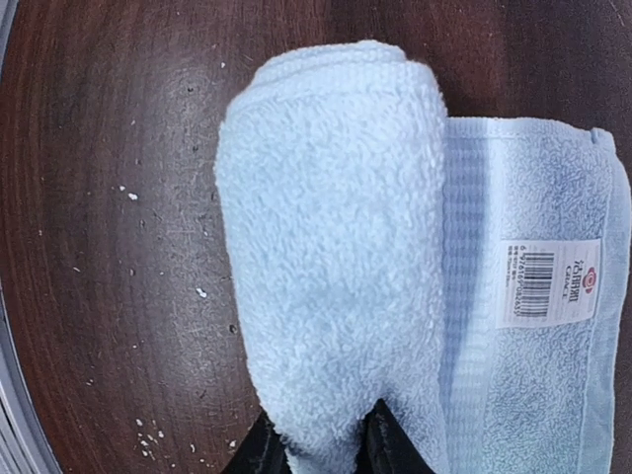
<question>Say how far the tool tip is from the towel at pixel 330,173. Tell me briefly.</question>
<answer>Right now, the towel at pixel 330,173 is 7.3 centimetres from the gripper tips.</answer>
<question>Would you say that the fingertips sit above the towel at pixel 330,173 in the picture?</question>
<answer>No.</answer>
